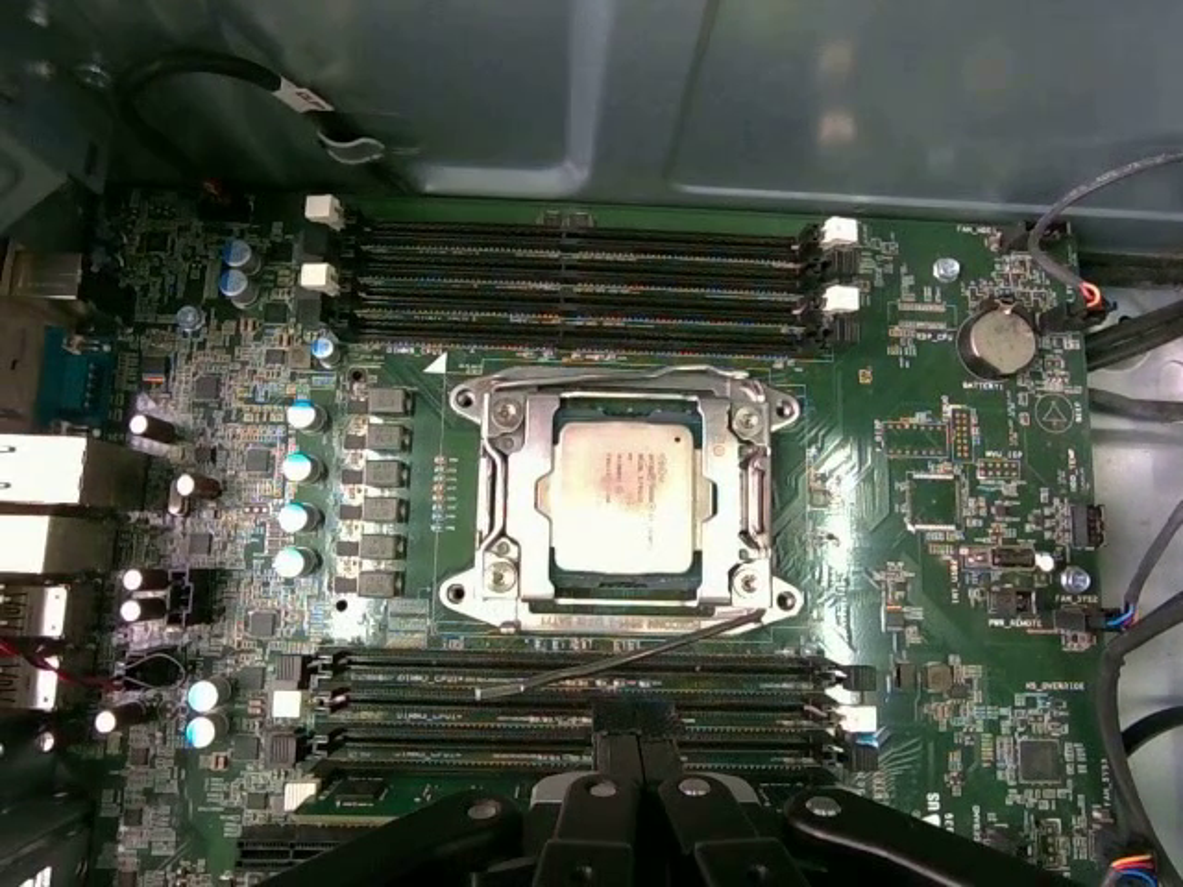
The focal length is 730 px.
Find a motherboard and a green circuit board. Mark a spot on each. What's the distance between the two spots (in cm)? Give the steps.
Motherboard: pixel (474, 448), depth ≈ 21.2 cm
Green circuit board: pixel (917, 470), depth ≈ 21.8 cm
Offset across the image ≈ 13.2 cm
Depth offset = 21.8 − 21.2 = 0.6 cm
Distance = √(offset across the image² + depth offset²) = √(13.2² + 0.6²) = 13.2 cm
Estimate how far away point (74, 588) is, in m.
0.19
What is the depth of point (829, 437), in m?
0.22
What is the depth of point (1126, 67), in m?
0.16
